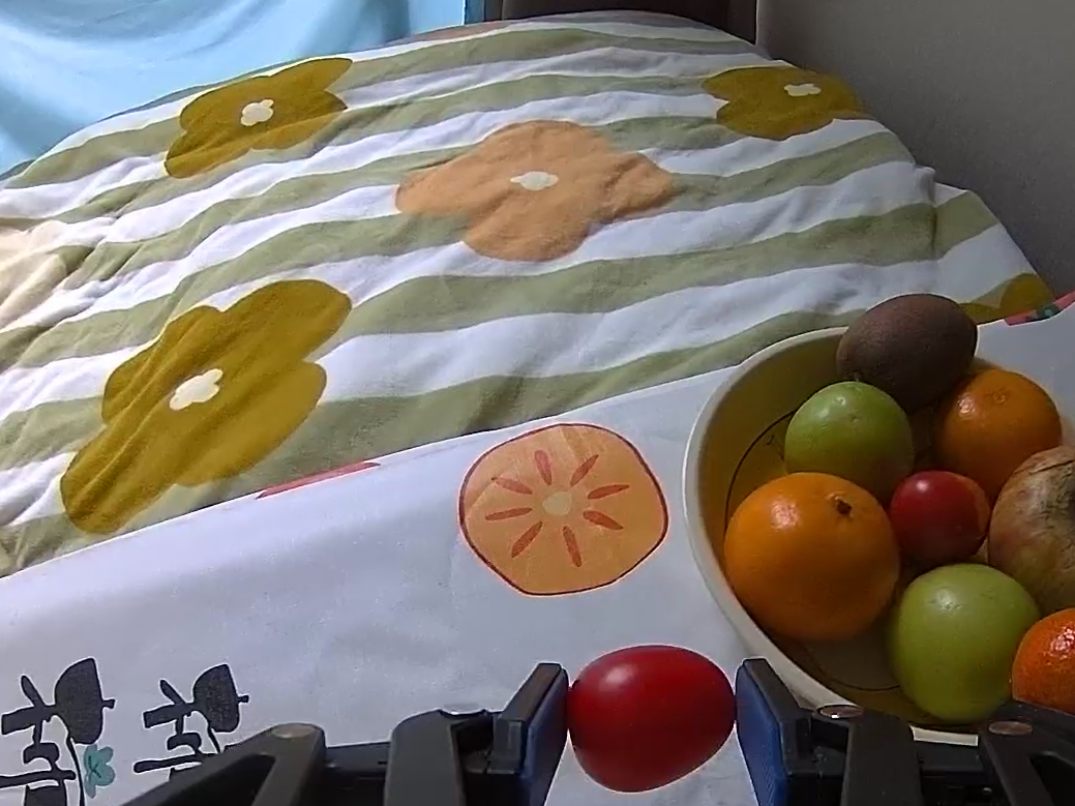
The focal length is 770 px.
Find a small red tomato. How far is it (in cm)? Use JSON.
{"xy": [653, 711], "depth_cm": 13.5}
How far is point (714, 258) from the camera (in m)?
0.72
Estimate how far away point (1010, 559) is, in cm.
25.5
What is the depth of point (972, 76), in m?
0.90
